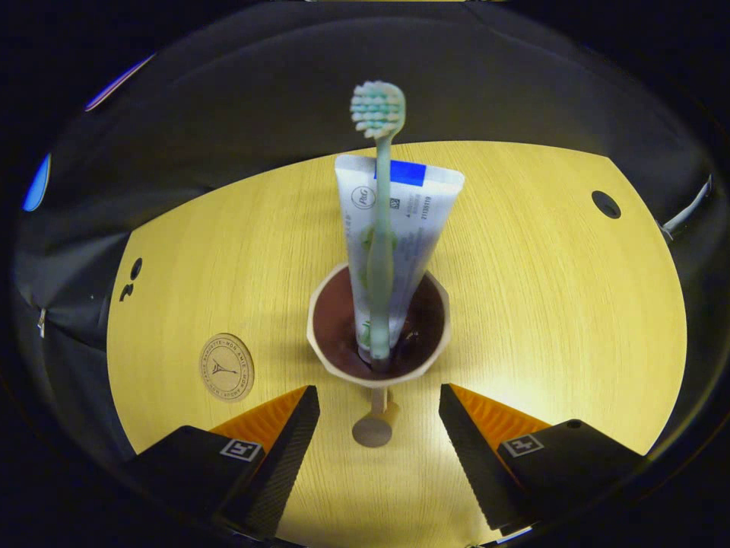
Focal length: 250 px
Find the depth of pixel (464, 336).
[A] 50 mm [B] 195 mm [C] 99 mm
[B] 195 mm
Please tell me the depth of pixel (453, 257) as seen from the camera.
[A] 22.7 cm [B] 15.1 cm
[A] 22.7 cm
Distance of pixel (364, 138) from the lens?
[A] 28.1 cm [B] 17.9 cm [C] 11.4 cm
[A] 28.1 cm
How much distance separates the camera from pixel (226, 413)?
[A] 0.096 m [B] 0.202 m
[B] 0.202 m
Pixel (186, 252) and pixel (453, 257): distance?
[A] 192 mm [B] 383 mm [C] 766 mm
[B] 383 mm
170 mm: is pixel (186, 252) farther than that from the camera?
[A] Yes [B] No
[A] Yes
